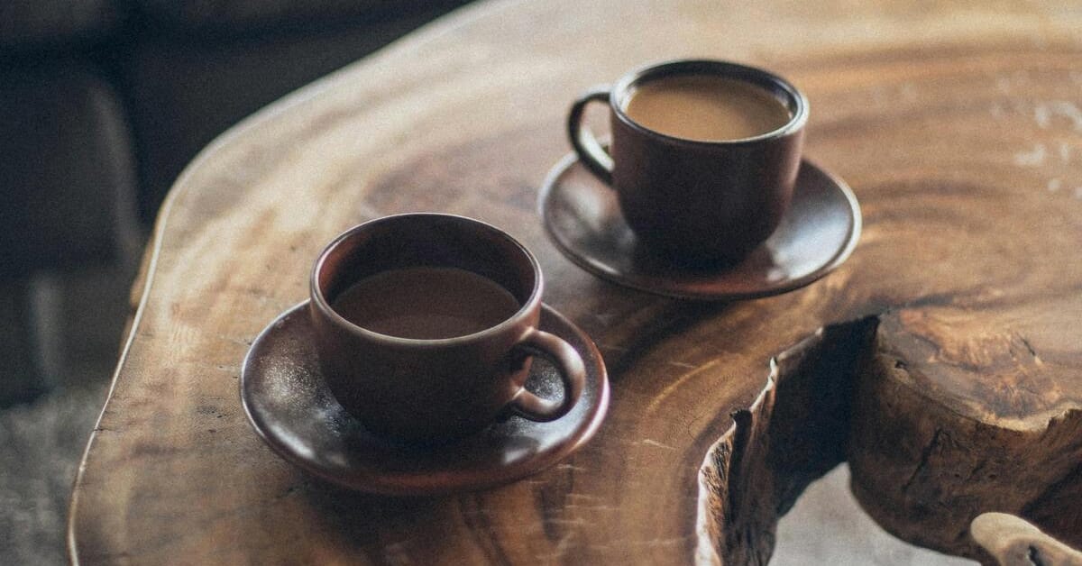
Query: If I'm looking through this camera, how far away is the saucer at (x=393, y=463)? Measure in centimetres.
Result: The camera is 60.7 centimetres from the saucer at (x=393, y=463).
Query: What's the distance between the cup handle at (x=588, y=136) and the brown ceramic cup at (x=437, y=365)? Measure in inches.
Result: I'd say 9.3 inches.
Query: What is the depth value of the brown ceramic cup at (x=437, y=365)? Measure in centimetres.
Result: It's 59.1 centimetres away.
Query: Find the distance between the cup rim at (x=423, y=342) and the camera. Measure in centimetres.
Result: The depth is 58.7 centimetres.
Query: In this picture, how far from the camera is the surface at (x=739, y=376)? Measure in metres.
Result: Around 0.700 metres.
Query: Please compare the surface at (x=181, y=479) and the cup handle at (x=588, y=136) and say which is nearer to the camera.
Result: The surface at (x=181, y=479), I think.
